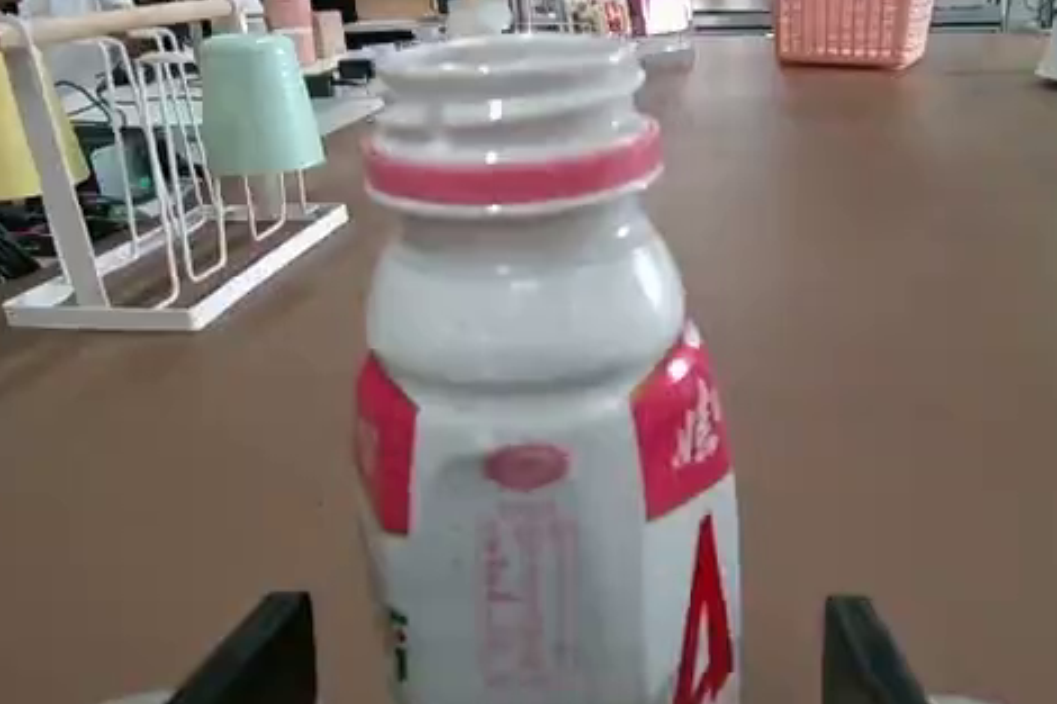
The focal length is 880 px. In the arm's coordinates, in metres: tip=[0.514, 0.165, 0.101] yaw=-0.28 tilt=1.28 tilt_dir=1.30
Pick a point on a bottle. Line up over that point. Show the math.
Bottle: at (547, 450)
Going straight down, the gripper lands at: (576, 608)
Error right in the image ≈ 0.002 m
Error up in the image ≈ -0.029 m (as if seen from straight overhead; perspective puts the point's pixel above the landing spot)
Image right, in the arm's axes = (cos(yaw), sin(yaw)) = (cos(-0.28), sin(-0.28)) = (0.961, -0.276)
Image up, in the arm's axes = (-sin(yaw), cos(yaw)) = (0.276, 0.961)
Move = error right × image right + error up × image up = 0.002 × (0.961, -0.276) + (-0.029) × (0.276, 0.961) = (-0.006, -0.028) m
Target = tip + move = (0.514, 0.165) + (-0.006, -0.028) = (0.508, 0.137) m
Length of the move = √((-0.006)² + (-0.028)²) = 0.029 m
Already lined up (within 0.02 m)? 0.029 ≥ 0.02, so no
